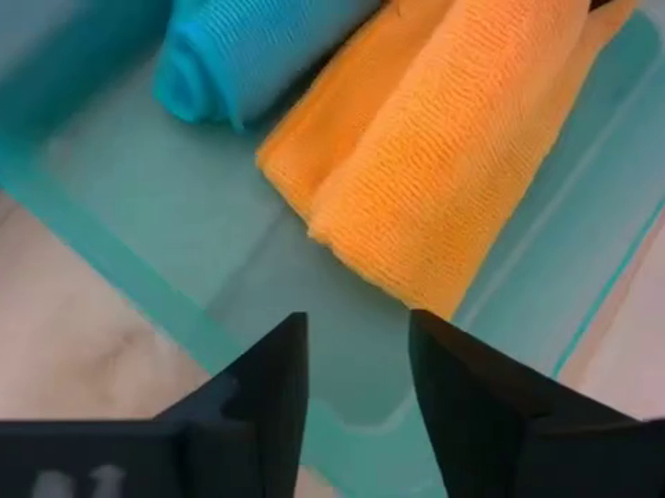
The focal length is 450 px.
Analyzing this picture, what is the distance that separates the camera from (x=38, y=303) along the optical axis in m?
0.16

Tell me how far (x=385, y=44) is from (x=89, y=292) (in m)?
0.15

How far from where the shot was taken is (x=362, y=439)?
0.16 metres

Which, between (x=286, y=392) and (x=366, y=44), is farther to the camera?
(x=366, y=44)

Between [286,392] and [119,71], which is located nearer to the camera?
[286,392]

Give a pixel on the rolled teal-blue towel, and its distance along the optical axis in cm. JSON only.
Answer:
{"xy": [241, 56], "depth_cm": 15.4}

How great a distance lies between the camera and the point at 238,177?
0.18m

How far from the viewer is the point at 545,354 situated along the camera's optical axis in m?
0.17

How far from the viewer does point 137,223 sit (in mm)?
171

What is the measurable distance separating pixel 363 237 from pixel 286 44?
0.08m

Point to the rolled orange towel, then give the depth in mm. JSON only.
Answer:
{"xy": [449, 165], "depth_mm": 147}

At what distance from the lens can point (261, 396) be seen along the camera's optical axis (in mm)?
64

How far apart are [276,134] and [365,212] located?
55 mm

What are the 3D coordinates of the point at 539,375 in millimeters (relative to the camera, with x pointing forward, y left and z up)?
(72, -33, -20)

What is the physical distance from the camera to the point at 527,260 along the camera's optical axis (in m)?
0.18

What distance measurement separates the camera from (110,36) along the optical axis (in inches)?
6.87

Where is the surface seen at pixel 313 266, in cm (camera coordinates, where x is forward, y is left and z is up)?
(17.4, 0.7, -0.7)

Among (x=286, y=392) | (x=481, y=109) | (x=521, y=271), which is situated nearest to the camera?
(x=286, y=392)

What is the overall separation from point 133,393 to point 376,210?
0.350 ft
